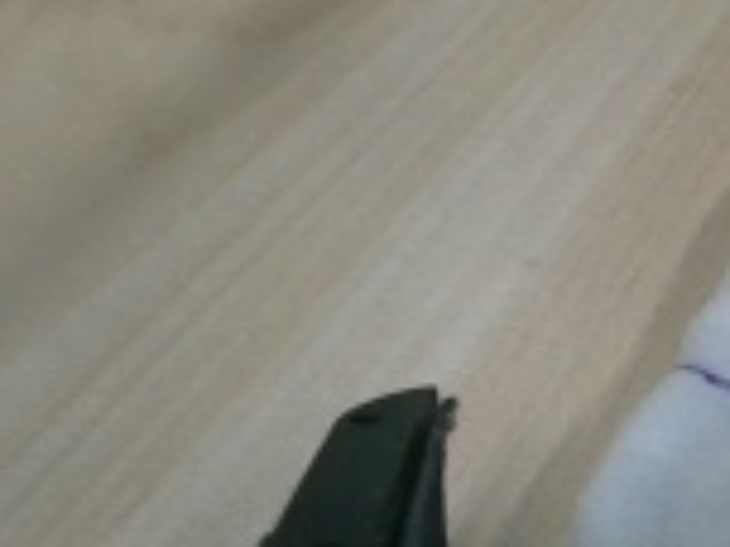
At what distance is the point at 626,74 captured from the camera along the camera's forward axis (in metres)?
0.15

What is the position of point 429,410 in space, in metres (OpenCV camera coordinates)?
(0.006, 0.012, 0.094)

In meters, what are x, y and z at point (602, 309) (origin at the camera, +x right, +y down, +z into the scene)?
(0.031, 0.005, 0.133)

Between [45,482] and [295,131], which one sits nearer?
[45,482]

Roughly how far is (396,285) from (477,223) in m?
0.01

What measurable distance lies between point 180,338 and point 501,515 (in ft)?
0.15

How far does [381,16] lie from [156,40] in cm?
3.2

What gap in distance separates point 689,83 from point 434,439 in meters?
0.08

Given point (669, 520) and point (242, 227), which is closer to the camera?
point (669, 520)

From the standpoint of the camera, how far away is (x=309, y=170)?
14.7 cm

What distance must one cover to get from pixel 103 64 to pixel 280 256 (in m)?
0.04

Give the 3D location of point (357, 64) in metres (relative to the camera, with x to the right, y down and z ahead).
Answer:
(0.000, -0.029, 0.156)

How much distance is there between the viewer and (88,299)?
138mm

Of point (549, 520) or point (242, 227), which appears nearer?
point (549, 520)

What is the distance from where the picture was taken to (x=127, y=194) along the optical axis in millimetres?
146

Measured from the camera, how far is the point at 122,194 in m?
0.15

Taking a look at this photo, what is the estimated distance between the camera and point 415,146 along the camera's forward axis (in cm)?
14.8

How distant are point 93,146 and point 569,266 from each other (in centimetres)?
6.5

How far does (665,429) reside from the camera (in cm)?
12.1

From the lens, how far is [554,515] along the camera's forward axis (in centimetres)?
11.9

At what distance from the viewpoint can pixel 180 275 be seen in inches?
5.48
